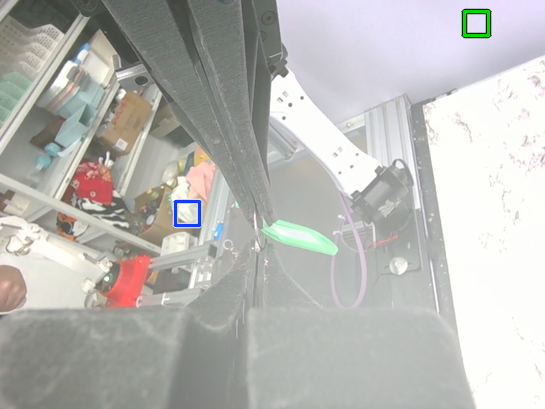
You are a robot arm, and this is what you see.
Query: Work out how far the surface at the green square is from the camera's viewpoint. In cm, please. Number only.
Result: 56.5
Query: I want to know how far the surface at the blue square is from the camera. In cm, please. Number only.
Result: 203.0
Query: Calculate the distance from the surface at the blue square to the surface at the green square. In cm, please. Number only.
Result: 174.2
